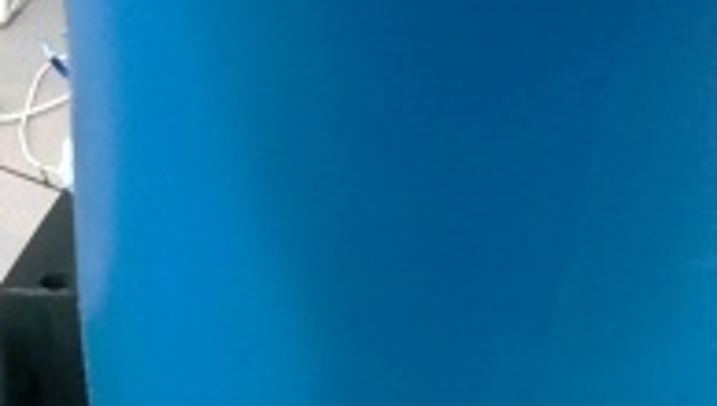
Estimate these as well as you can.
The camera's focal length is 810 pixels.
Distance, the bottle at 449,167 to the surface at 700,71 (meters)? 0.014 m
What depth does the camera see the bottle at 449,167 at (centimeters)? 4.5 cm
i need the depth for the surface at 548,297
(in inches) 1.9 in
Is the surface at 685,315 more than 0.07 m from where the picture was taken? no
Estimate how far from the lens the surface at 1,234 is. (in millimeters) 1413 mm
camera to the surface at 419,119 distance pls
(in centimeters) 4.4 cm
